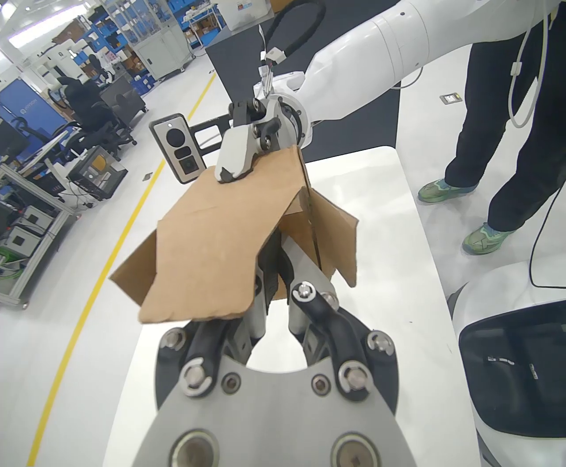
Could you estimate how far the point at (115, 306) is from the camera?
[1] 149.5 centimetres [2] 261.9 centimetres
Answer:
1
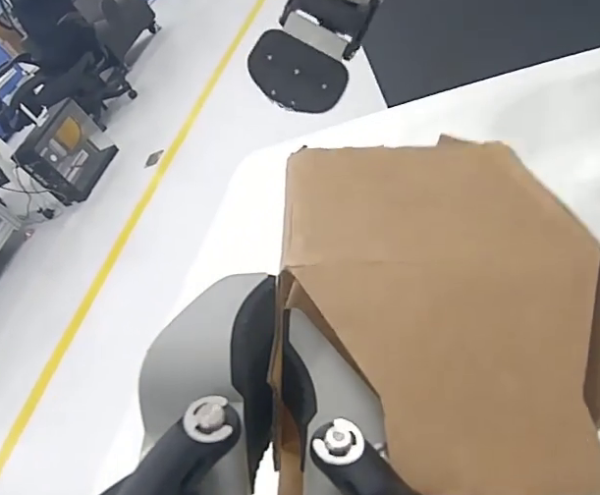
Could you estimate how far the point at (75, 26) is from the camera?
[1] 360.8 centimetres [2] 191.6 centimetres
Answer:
1
